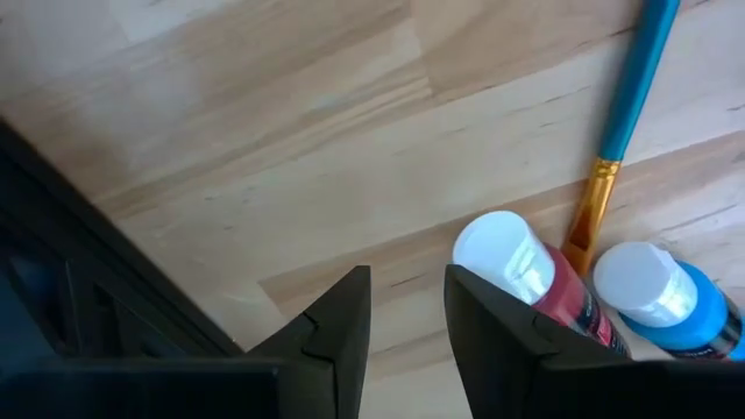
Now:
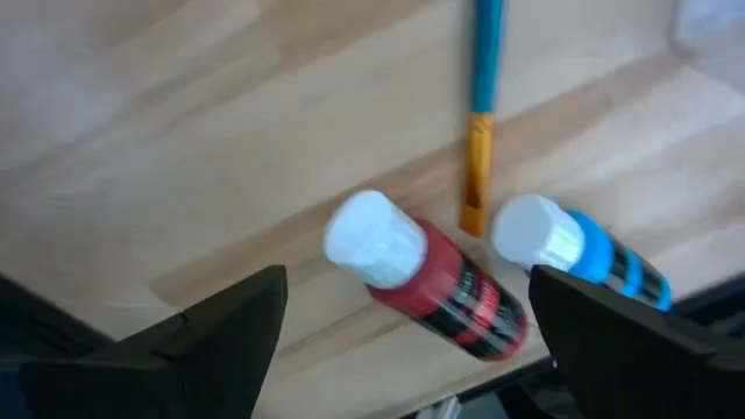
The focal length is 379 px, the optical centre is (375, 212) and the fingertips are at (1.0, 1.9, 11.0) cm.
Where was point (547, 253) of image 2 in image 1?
[656, 305]
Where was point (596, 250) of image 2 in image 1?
[709, 311]
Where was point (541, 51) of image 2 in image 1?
[682, 104]
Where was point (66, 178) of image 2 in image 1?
[224, 182]
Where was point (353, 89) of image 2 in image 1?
[489, 126]
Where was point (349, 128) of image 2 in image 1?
[477, 161]
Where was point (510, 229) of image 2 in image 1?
[616, 275]
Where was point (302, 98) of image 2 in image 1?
[441, 130]
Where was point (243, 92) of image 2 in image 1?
[390, 121]
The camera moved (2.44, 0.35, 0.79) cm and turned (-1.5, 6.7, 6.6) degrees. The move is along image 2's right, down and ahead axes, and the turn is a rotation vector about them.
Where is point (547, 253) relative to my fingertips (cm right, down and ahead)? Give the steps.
In image 1: (656, 305)
Lens distortion: small
Corrected for the turn = (656, 305) rotated by (1.5, -6.7, -6.6) degrees = (599, 260)
Parallax in x = 599 − 547 = 52 px
Pixels from centre = 599 − 375 = 224 px
Depth = (focal length × move right − pixels from centre × move ahead) ÷ parallax = (379 × 2.44 − 224 × 0.79) ÷ 52 = (924.76 − 176.96) ÷ 52 = 747.8 ÷ 52 = 14.4 cm
Right of the camera = (x − centre x) × depth ÷ focal length = (547 − 375) × 14.4 ÷ 379 = 6.5 cm
Down from the camera = (y − centre y) × depth ÷ focal length = (253 − 212) × 14.4 ÷ 379 = 1.6 cm
Offset = (right, down, depth) − fingertips = (6.5, 1.6, 14.4) − (1.0, 1.9, 11.0) = (5.5, -0.3, 3.4) cm
Between the fingers? no
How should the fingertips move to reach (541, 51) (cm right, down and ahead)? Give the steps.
In image 1: (682, 104)
Lens distortion: small
Corrected for the turn = (682, 104) rotated by (1.5, -6.7, -6.6) degrees = (603, 72)
Parallax in x = 603 − 541 = 62 px
Pixels from centre = 603 − 375 = 228 px
Depth = (focal length × move right − pixels from centre × move ahead) ÷ parallax = (379 × 2.44 − 228 × 0.79) ÷ 62 = (924.76 − 180.12) ÷ 62 = 744.64 ÷ 62 = 12.0 cm
Right of the camera = (x − centre x) × depth ÷ focal length = (541 − 375) × 12.0 ÷ 379 = 5.3 cm
Down from the camera = (y − centre y) × depth ÷ focal length = (51 − 212) × 12.0 ÷ 379 = -5.1 cm
Offset = (right, down, depth) − fingertips = (5.3, -5.1, 12.0) − (1.0, 1.9, 11.0) = (4.3, -7.0, 1.0) cm
Between the fingers? no
